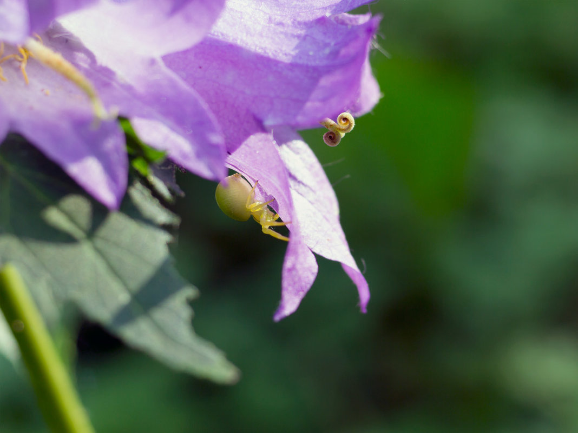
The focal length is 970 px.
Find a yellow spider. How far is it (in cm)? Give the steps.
Position in the image: (246, 204)
Opposite edges: (219, 183), (288, 238)
Span in the image = √((288 - 219)² + (238 - 183)²) = 88 px
True span ≈ 1.0 cm
Distance from the camera = focal length · true span / span in the image = 970 · 1.0 / 88 = 11.0 cm
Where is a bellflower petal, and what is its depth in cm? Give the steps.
Position in the image: (298, 208)
Opposite edges: (267, 133), (364, 312)
Span in the image = √((364 - 267)² + (312 - 133)²) = 204 px
True span ≈ 2.2 cm
Distance from the camera = focal length · true span / span in the image = 970 · 2.2 / 204 = 10.5 cm
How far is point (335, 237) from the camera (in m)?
0.105
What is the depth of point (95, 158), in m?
0.089
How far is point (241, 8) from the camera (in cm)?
10.2
